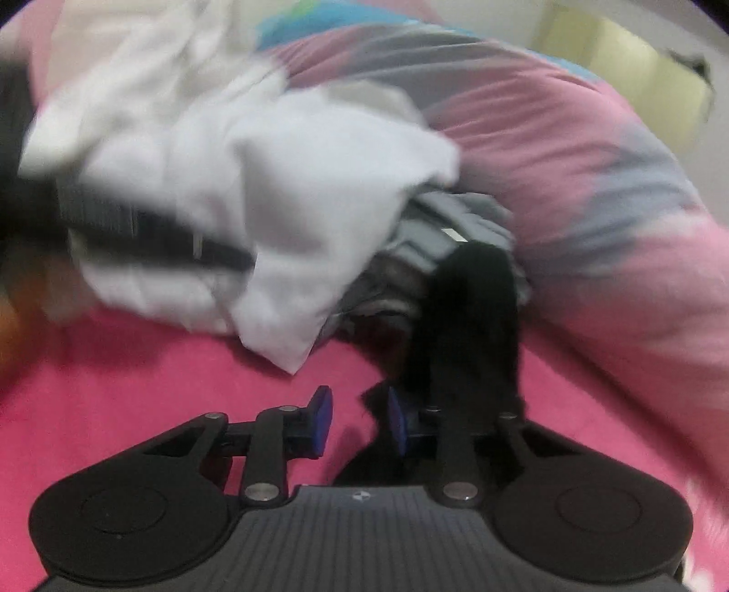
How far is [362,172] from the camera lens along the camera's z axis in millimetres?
179

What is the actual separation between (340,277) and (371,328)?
3.49 inches

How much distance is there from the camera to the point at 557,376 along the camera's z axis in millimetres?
313

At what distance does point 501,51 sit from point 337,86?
15.7cm

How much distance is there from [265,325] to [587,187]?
27.6cm

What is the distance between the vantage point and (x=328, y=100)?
0.27 meters

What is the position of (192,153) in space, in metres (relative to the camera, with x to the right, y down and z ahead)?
(-0.107, -0.099, 0.182)

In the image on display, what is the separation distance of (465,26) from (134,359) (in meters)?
1.73

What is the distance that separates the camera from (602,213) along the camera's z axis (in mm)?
231

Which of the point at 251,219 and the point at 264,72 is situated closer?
the point at 251,219

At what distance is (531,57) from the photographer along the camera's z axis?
0.22 metres

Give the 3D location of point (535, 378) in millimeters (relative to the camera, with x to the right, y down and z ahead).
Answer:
(167, 66, 298)

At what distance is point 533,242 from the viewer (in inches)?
10.71

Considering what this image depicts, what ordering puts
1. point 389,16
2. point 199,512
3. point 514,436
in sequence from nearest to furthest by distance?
point 199,512 < point 514,436 < point 389,16

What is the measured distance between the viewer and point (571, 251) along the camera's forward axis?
0.825ft

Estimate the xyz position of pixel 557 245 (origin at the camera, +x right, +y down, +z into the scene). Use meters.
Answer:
(0.168, -0.055, 0.258)

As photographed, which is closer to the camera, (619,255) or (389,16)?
(619,255)

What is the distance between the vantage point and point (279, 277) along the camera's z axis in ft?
0.57

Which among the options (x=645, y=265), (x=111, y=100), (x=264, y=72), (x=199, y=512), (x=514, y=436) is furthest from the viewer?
(x=264, y=72)

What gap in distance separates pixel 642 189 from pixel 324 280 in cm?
28.9

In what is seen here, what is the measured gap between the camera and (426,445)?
8.6cm

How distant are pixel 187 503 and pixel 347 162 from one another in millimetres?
183

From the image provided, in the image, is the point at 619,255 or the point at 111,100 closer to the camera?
the point at 111,100
